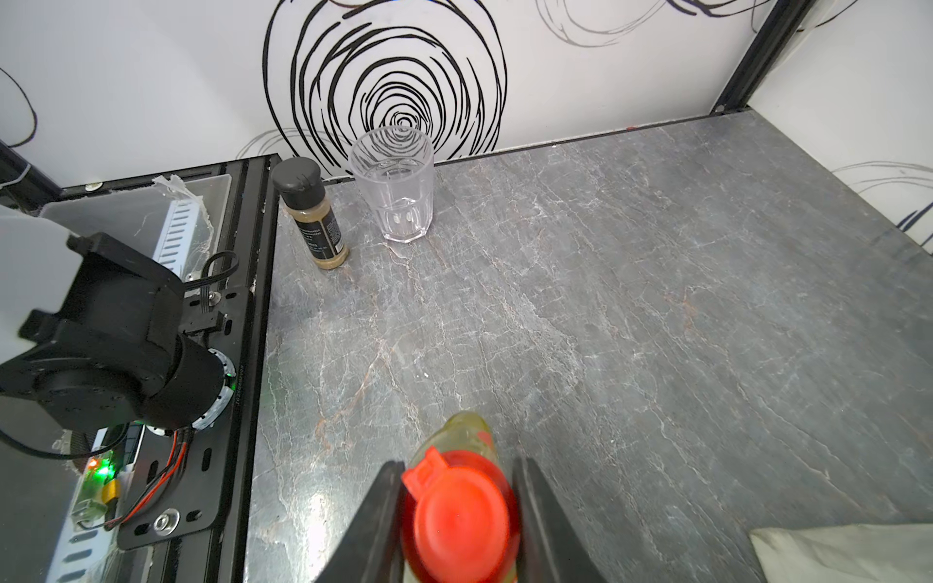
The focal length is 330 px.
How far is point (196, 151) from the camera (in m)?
0.44
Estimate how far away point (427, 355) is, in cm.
30.8
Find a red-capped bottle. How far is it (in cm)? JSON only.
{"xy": [461, 527], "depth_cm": 7.1}
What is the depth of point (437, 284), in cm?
34.8
